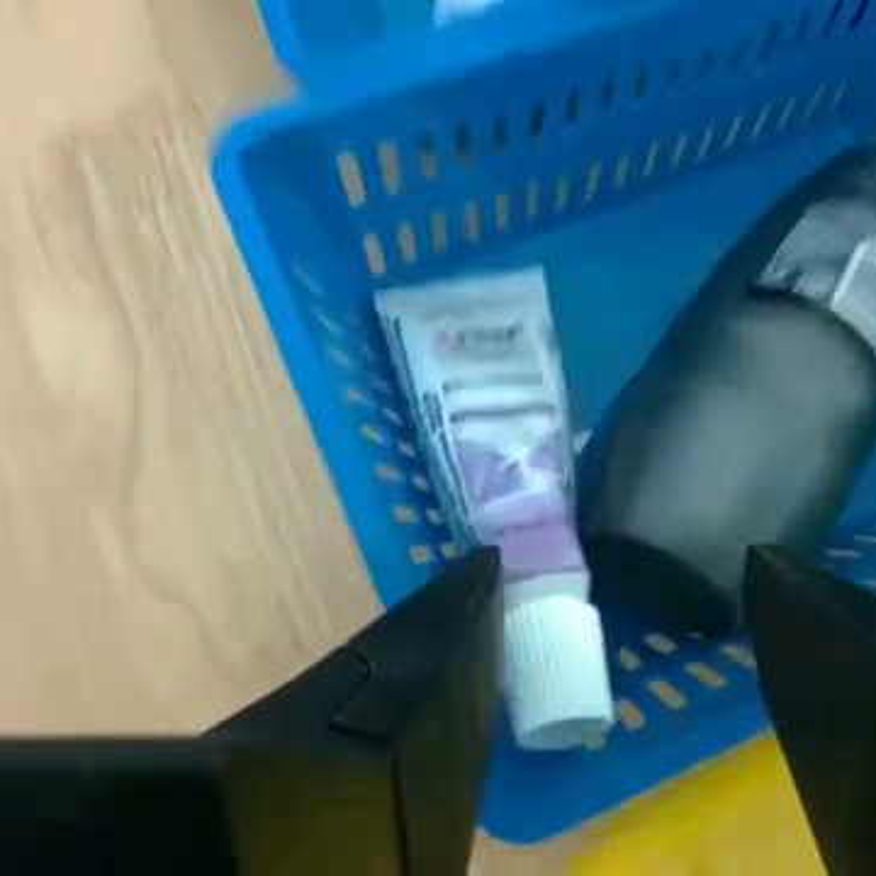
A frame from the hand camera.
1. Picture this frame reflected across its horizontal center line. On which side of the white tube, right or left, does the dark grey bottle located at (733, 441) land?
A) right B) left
A) right
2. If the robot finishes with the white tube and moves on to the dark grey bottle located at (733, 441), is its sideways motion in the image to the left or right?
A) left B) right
B) right
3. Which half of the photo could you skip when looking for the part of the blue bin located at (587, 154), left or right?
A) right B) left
B) left
